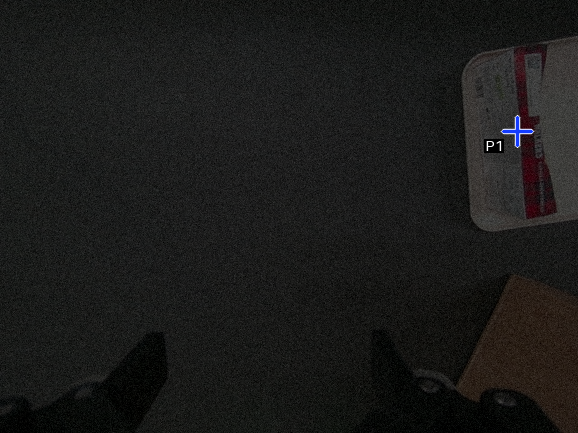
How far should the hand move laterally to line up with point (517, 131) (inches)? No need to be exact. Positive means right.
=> +12
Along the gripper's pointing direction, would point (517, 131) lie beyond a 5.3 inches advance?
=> Yes
